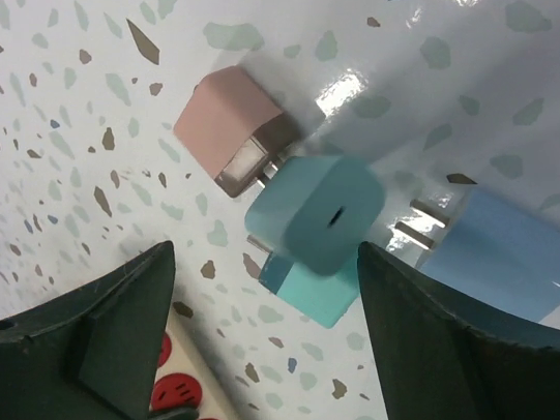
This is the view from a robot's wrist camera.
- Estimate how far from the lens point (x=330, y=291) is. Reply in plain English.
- 7.3 in from the camera.
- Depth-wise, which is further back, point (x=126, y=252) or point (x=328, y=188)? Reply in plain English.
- I'd go with point (x=126, y=252).
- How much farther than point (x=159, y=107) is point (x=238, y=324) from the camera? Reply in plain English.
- Point (x=238, y=324) is farther by 2.4 in.
